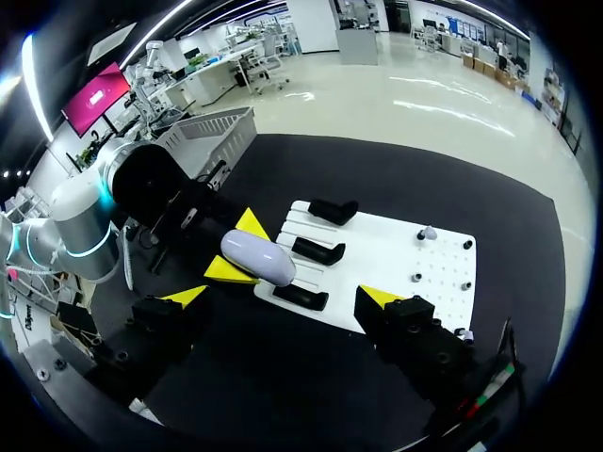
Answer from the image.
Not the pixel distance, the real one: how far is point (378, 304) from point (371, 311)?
About 0.3 inches, straight-line.
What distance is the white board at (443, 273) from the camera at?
The white board at (443, 273) sits about 7.7 inches away.
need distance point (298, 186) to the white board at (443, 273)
My estimate is 10.5 inches.
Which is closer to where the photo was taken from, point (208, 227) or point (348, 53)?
Point (208, 227) is the nearer one.
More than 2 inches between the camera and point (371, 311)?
Yes
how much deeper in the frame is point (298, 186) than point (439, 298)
The gap is 6.2 inches.
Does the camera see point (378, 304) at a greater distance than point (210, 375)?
No
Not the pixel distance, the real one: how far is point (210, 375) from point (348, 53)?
Just about 166.9 inches.
